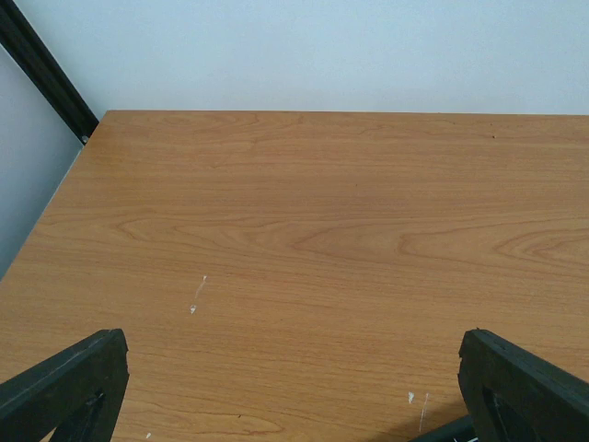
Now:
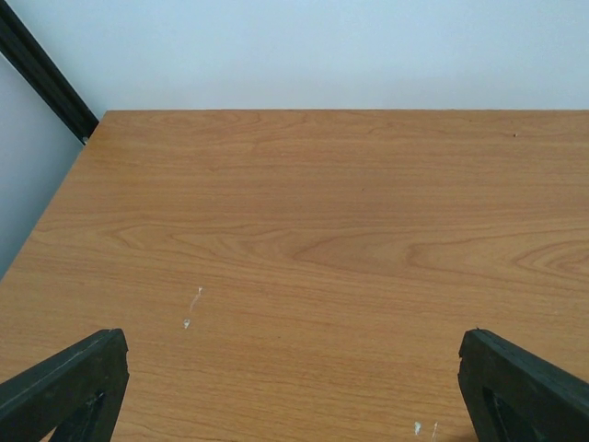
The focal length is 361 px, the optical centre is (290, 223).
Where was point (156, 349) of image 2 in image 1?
[164, 333]
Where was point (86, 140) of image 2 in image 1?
[85, 139]
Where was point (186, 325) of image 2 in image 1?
[192, 310]
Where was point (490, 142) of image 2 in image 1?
[472, 142]
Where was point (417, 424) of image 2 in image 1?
[410, 393]
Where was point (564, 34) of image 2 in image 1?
[535, 46]
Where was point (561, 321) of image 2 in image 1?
[537, 301]
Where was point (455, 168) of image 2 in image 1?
[440, 166]
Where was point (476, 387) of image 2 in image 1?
on the gripper
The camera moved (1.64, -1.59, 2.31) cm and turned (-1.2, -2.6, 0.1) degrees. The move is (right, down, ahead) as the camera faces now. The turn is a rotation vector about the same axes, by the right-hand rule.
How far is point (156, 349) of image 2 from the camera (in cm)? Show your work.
Match in image 1: (164, 333)
Lens distortion: small
Corrected for the turn = (164, 333) rotated by (1.2, 2.6, -0.1) degrees = (183, 323)
Parallax in x = 183 - 156 = 27 px
Pixels from centre = 183 - 290 = -107 px
Depth = (focal length * move right - pixels from centre * move ahead) / parallax = (361 * 1.64 - (-107) * 2.31) / 27 = (592.04 - (-247.17)) / 27 = 839.21 / 27 = 31.1 cm
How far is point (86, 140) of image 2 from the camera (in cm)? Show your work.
Match in image 1: (85, 139)
Lens distortion: small
Corrected for the turn = (85, 139) rotated by (1.2, 2.6, -0.1) degrees = (105, 133)
Parallax in x = 105 - 86 = 19 px
Pixels from centre = 105 - 290 = -185 px
Depth = (focal length * move right - pixels from centre * move ahead) / parallax = (361 * 1.64 - (-185) * 2.31) / 19 = (592.04 - (-427.35)) / 19 = 1019.39 / 19 = 53.7 cm
